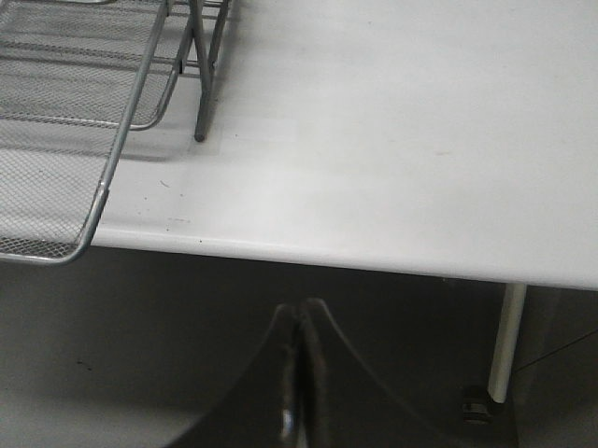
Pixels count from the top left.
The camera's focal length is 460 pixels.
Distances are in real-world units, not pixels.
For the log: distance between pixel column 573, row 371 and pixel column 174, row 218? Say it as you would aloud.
Sixty-nine centimetres
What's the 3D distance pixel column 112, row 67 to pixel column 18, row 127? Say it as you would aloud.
Eleven centimetres
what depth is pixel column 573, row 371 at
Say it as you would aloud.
Seventy-four centimetres
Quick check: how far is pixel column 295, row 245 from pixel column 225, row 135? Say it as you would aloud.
Fourteen centimetres
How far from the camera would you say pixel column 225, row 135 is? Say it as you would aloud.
Forty-seven centimetres
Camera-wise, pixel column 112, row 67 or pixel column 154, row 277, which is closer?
Pixel column 112, row 67
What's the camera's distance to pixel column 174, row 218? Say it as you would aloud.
Forty-two centimetres
